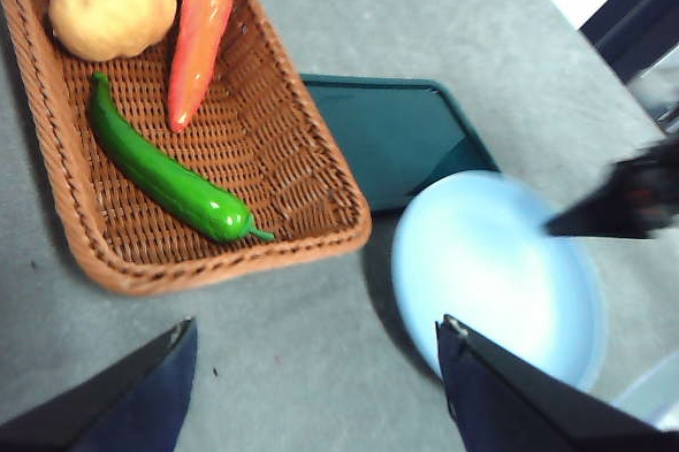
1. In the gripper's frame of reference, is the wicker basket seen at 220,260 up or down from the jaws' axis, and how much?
down 0.046 meters
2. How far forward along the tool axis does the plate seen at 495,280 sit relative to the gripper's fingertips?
roughly 0.326 meters
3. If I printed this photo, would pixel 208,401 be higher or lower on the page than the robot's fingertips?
lower
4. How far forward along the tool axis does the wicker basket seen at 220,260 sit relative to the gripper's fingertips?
roughly 0.149 meters
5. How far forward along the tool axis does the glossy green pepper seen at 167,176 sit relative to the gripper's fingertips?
roughly 0.212 meters
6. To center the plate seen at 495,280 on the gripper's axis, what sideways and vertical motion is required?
right 0.164 meters, then down 0.145 meters
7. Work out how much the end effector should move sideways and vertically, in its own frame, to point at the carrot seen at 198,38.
left 0.091 meters, then up 0.068 meters
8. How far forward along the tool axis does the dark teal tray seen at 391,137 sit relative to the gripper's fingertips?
roughly 0.420 meters
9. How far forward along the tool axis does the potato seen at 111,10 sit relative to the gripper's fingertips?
roughly 0.273 meters
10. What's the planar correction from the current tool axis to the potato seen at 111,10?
left 0.142 meters, then up 0.085 meters
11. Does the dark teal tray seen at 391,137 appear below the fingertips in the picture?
no
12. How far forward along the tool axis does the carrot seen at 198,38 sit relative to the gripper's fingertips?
roughly 0.306 meters
